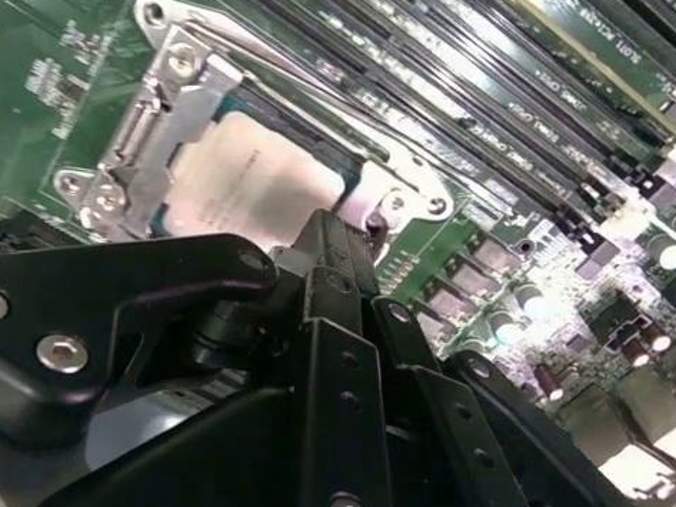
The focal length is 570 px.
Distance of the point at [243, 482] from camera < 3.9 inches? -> Yes
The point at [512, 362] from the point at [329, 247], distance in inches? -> 3.6 inches
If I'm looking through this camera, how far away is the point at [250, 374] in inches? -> 4.5 inches
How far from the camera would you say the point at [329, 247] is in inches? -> 5.9 inches
